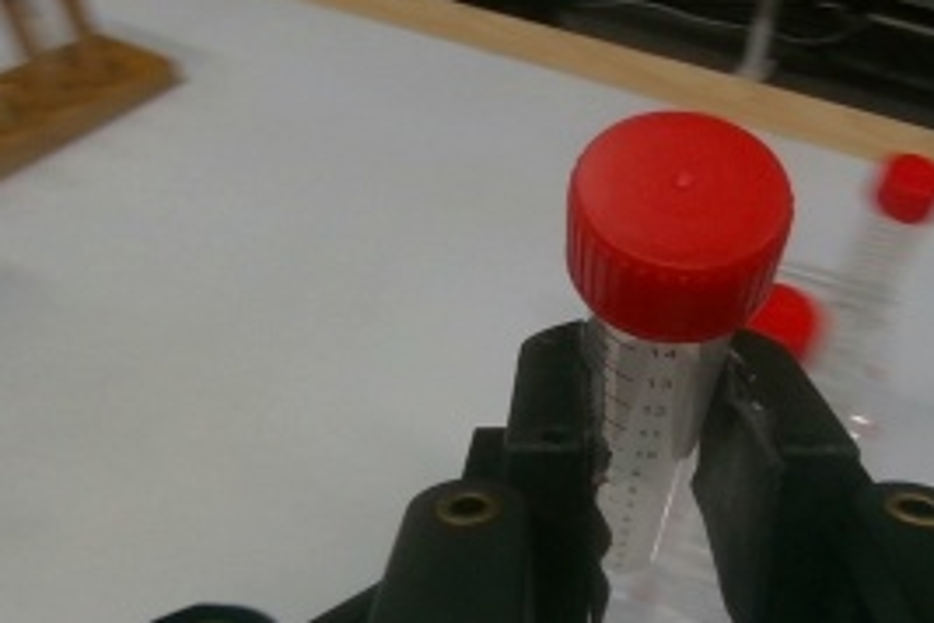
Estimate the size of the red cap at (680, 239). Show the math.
Physical size ≈ 2.1 cm
Edge pixels: (680, 113), (680, 341)
Apparent size = 341 - 113 = 228 px
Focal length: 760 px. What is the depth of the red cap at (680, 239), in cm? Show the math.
Depth = focal length × physical size / apparent size = 760 × 2.1 / 228 = 7.0 cm
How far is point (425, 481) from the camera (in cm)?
28.4
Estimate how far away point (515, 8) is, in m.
1.718
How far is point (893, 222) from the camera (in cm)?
21.7
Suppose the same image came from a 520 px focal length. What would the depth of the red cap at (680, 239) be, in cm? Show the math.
Depth = focal length × physical size / apparent size = 520 × 2.1 / 228 = 4.8 cm
